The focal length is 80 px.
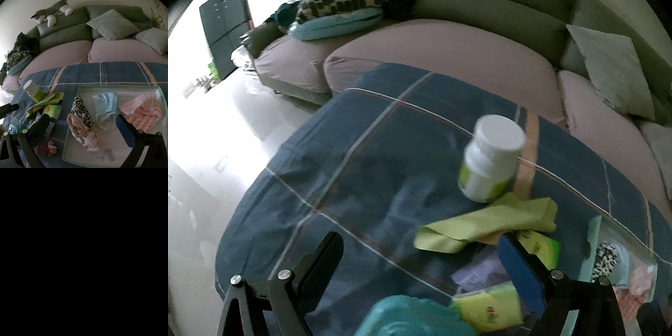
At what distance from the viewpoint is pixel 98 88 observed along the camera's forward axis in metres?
0.255

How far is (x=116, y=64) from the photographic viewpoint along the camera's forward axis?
1.170 feet

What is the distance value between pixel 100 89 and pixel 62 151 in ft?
0.741

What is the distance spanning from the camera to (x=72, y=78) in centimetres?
34.2

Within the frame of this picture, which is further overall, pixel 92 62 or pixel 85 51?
pixel 85 51

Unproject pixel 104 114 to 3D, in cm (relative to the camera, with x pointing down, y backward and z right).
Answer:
(7.8, -18.6, 5.4)

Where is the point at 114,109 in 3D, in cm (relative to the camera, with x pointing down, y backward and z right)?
(6.1, -17.7, 7.6)

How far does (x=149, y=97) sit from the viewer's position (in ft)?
0.518

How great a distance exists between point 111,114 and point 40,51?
118.9 cm

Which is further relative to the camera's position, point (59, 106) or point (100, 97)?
point (59, 106)

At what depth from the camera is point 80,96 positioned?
265 millimetres

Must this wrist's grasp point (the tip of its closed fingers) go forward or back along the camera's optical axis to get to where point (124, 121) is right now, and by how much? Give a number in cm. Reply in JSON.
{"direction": "back", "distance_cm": 4.7}

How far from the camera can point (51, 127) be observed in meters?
0.201

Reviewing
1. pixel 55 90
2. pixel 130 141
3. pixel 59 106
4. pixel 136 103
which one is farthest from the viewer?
pixel 55 90

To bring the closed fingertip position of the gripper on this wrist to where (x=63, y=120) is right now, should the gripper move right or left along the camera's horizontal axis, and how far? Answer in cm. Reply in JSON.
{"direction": "left", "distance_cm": 6.0}

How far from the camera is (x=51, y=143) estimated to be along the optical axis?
0.163m

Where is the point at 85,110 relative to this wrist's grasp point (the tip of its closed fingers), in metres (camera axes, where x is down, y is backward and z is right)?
(0.019, -0.070, 0.007)

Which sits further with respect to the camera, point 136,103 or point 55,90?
point 55,90

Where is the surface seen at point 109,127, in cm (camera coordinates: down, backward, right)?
(11.1, -17.7, 6.8)

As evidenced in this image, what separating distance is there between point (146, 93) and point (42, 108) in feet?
1.250

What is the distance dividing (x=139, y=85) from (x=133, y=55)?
270 mm

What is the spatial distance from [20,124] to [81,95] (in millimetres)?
305

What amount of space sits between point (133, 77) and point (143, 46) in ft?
1.293

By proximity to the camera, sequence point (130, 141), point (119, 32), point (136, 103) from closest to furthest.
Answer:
point (130, 141), point (136, 103), point (119, 32)

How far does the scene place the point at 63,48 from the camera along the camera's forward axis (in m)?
0.702

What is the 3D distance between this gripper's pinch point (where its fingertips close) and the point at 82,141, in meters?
0.079

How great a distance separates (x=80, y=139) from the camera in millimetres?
143
